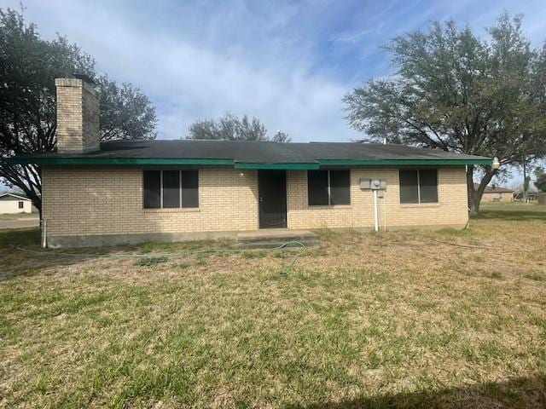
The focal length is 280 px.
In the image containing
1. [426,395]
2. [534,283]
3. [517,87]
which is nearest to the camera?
[426,395]

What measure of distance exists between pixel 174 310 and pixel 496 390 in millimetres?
3217

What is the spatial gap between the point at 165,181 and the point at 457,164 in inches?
389

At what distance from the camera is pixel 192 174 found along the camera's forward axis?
8.95 m

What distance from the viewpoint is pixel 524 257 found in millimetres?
6059

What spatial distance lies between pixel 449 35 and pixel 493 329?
19269 millimetres

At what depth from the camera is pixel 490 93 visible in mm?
14570

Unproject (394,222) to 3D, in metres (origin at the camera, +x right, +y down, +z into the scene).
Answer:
(4.27, 0.64, 9.98)

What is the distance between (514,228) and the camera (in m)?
10.7

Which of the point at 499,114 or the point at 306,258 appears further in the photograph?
the point at 499,114

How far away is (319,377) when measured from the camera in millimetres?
2260

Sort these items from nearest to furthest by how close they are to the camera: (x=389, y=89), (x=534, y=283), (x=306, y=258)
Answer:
(x=534, y=283), (x=306, y=258), (x=389, y=89)

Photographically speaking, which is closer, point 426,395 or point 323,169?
point 426,395

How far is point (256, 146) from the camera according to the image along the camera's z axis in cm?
1166

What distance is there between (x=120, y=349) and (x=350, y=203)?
8.33 meters

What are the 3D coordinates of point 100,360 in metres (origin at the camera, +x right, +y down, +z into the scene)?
(-1.51, 1.37, 2.49)

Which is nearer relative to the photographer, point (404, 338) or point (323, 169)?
point (404, 338)

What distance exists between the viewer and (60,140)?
8.57 m

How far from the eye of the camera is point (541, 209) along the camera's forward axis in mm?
25047

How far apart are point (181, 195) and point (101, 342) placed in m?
6.40

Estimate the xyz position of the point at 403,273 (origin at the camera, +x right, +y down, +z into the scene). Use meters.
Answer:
(2.31, 1.21, 5.03)

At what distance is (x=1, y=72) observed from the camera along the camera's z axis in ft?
36.0

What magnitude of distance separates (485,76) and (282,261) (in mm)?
17128
